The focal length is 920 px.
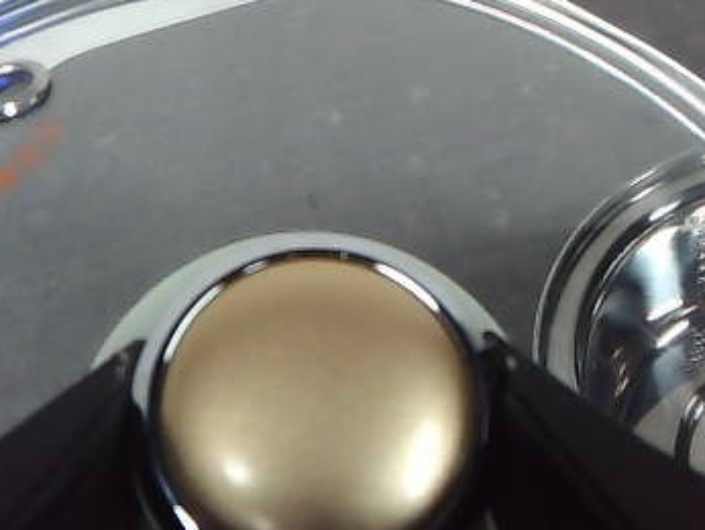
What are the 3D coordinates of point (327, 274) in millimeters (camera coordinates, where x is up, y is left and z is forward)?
(-1, 3, 111)

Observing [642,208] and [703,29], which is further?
[703,29]

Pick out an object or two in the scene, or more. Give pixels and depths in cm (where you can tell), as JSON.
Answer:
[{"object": "glass lid", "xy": [320, 115]}, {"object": "steamer", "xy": [626, 280], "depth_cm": 39.4}]

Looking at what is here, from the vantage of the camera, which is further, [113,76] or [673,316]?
[113,76]

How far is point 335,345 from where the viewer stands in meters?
0.107

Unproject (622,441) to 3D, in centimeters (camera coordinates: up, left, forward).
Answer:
(-1.8, -2.8, 10.1)

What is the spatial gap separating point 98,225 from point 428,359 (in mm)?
605

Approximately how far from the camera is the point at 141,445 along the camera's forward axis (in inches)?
4.39

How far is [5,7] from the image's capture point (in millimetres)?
167

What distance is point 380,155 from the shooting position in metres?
0.648

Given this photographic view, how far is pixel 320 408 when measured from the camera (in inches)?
4.09

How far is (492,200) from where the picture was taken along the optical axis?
59.0 centimetres

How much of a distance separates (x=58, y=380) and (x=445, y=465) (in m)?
0.528

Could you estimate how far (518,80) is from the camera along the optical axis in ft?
2.186

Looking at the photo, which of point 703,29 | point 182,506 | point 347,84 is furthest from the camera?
point 347,84

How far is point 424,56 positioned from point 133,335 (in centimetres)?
62.4

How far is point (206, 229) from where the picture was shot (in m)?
0.646

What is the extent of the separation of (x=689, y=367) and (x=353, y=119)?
345mm
